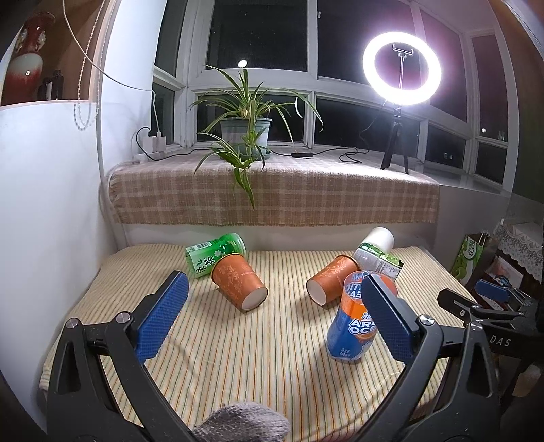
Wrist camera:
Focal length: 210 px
<question>So how far away from us is the striped worktop at column 272, row 356 in this picture?
a) 153 mm b) 248 mm</question>
<answer>b</answer>
<question>Of the spot at pixel column 345, row 160 and the spot at pixel column 252, row 339, which lies nearer to the camera?
a) the spot at pixel column 345, row 160 b) the spot at pixel column 252, row 339</question>
<answer>b</answer>
<question>Is the spot at pixel column 197, row 72 farther from the camera than the spot at pixel column 332, row 376?
a) No b) Yes</question>
<answer>b</answer>
<question>Report the depth value at the spot at pixel column 417, row 265.
a) 235 mm b) 455 mm</question>
<answer>b</answer>
<question>Please tell me the depth of the spot at pixel column 191, row 169 as seen from the camera.
a) 810 mm b) 440 mm</question>
<answer>b</answer>
